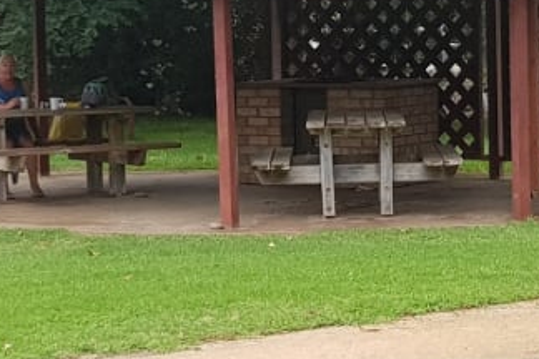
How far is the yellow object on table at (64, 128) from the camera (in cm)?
1513.3
